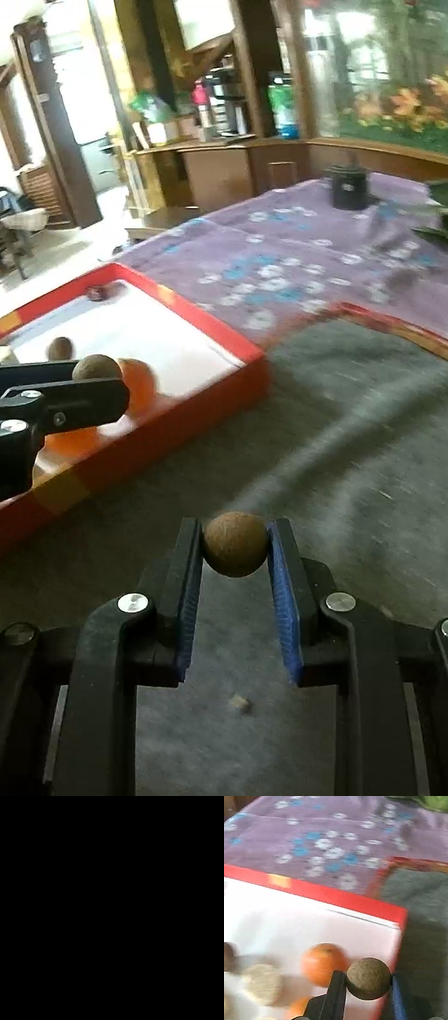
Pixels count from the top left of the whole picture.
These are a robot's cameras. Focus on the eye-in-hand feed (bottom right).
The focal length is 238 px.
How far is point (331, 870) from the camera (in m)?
0.288
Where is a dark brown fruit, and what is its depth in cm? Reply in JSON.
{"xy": [224, 955], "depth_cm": 16.9}
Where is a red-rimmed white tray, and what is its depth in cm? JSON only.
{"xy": [308, 886], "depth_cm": 22.9}
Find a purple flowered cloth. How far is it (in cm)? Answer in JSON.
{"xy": [332, 833], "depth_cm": 34.2}
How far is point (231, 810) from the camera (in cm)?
121.2
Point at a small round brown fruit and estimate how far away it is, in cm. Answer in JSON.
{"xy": [369, 984], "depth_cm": 11.1}
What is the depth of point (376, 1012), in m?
0.147
